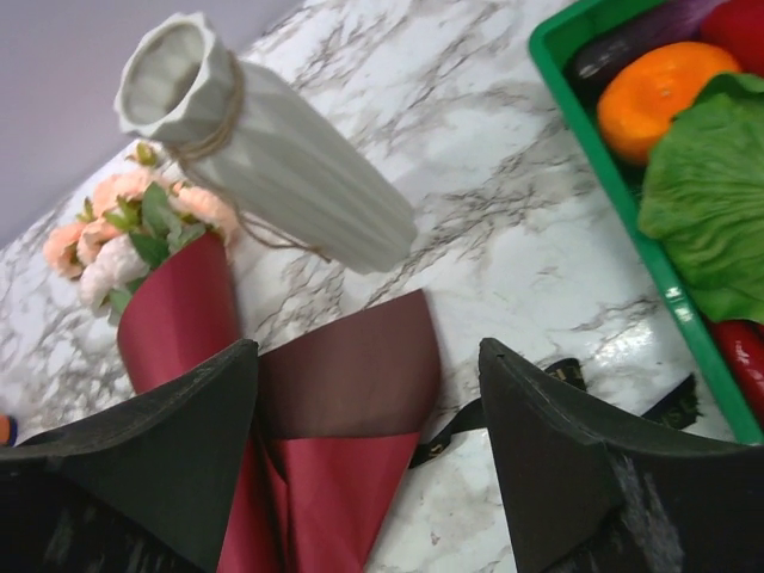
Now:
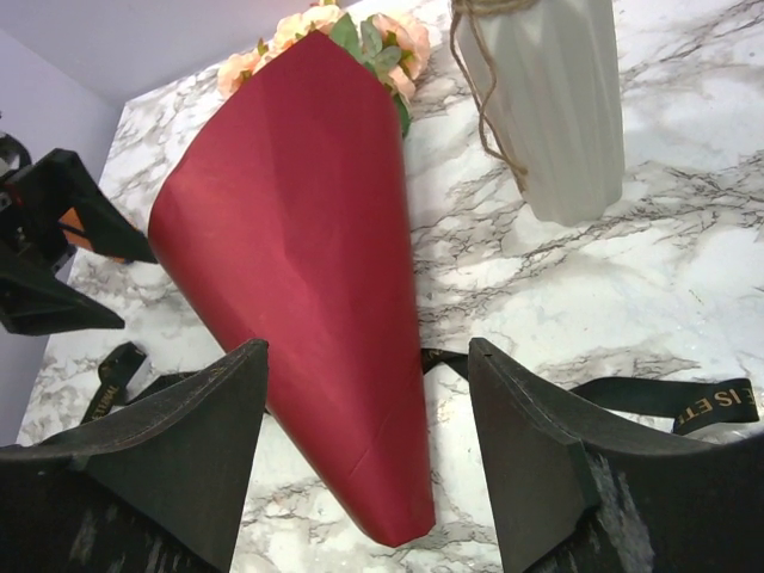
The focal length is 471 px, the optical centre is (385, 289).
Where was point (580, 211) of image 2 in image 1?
[388, 257]
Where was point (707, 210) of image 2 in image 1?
[484, 221]
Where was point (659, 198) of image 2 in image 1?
[446, 223]
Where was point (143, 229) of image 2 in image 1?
[11, 411]
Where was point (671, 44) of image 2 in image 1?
[412, 92]
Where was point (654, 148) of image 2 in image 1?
[429, 182]
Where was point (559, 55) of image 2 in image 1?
[277, 167]
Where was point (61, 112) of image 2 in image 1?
out of view
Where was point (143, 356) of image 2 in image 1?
hidden
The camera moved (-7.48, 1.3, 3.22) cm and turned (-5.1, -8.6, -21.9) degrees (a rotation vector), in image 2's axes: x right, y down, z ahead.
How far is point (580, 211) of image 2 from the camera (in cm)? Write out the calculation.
Match in image 1: (388, 257)
Lens distortion: small
Corrected for the turn = (388, 257) rotated by (5.1, 8.6, 21.9) degrees = (478, 232)
Disparity in x = 478 - 580 = -102 px
Pixels from centre = 478 - 385 = 93 px
Depth = (focal length * move right - pixels from centre * move ahead) / disparity = (471 * (-7.48) - 93 * 3.22) / (-102) = (-3523.08 - 299.46) / (-102) = -3822.54 / (-102) = 37.5 cm
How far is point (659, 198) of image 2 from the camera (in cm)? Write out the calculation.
Match in image 1: (446, 223)
Lens distortion: small
Corrected for the turn = (446, 223) rotated by (5.1, 8.6, 21.9) degrees = (549, 220)
Disparity in x = 549 - 659 = -110 px
Pixels from centre = 549 - 385 = 164 px
Depth = (focal length * move right - pixels from centre * move ahead) / disparity = (471 * (-7.48) - 164 * 3.22) / (-110) = (-3523.08 - 528.08) / (-110) = -4051.16 / (-110) = 36.8 cm
